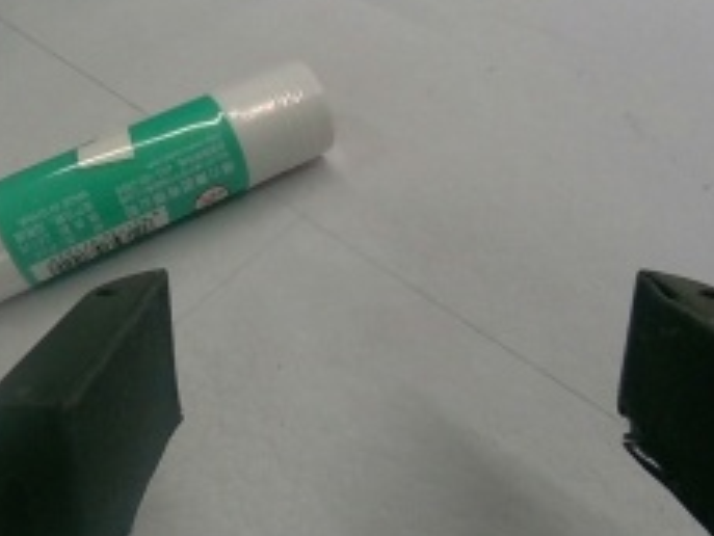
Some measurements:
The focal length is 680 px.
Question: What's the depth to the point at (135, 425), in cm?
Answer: 8.3 centimeters

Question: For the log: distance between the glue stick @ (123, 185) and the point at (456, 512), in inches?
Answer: 3.9 inches

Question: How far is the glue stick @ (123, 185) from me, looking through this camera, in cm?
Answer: 15.1 centimeters

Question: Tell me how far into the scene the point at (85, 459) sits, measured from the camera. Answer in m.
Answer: 0.068 meters

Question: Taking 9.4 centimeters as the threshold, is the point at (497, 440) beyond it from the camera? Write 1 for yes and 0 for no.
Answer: 1

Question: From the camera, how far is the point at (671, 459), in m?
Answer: 0.088 meters

